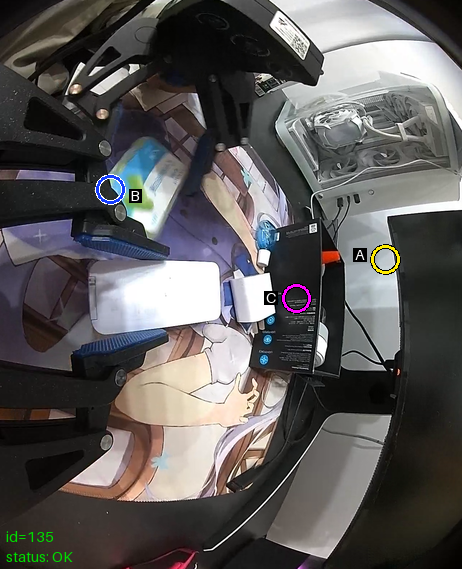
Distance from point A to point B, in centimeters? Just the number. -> 83.8
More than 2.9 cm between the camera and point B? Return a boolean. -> True
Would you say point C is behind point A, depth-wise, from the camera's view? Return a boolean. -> False
